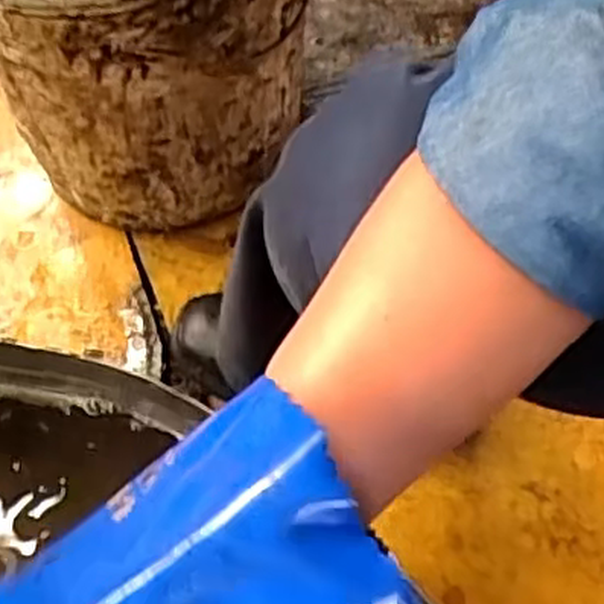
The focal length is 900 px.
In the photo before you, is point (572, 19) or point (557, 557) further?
point (557, 557)

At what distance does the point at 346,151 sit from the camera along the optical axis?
374mm

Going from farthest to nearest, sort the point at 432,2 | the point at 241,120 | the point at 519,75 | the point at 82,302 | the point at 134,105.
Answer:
1. the point at 432,2
2. the point at 82,302
3. the point at 241,120
4. the point at 134,105
5. the point at 519,75

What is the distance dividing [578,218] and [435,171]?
48mm

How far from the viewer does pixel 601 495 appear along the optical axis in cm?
75.7

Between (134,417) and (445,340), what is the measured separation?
0.750 ft

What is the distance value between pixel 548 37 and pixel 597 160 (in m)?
0.042

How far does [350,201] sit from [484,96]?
77mm

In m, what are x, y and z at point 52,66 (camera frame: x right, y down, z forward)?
(-0.180, -0.170, 0.629)

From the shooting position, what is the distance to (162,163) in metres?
0.729

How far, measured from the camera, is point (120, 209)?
31.12 inches

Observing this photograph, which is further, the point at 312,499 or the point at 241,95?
the point at 241,95

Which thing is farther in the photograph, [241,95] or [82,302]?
[82,302]

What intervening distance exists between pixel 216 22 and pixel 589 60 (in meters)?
0.394

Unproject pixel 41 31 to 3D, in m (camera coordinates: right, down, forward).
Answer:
(-0.173, -0.180, 0.579)

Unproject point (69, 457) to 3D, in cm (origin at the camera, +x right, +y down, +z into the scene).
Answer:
(-12.0, 7.9, 46.5)

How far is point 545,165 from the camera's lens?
0.931ft

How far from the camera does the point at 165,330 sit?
80.7cm

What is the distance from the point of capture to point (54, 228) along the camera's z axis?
2.738ft

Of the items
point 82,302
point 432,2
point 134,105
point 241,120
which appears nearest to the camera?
point 134,105

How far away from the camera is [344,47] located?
89.8 centimetres

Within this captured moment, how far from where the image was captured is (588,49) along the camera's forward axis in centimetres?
27.5

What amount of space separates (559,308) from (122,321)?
1.821ft
